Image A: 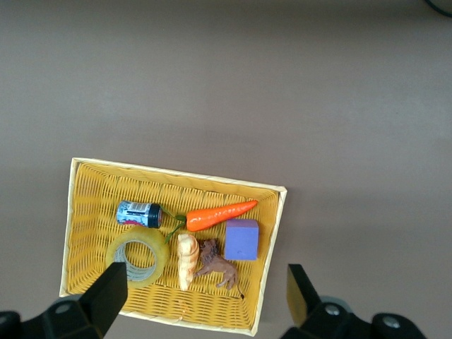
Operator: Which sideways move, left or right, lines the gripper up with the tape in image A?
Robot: Left
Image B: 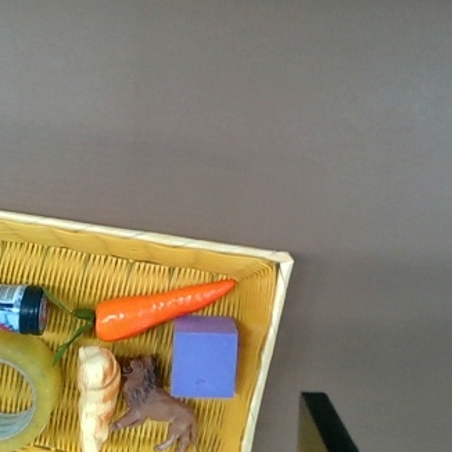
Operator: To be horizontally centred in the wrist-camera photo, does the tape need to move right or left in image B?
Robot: Right
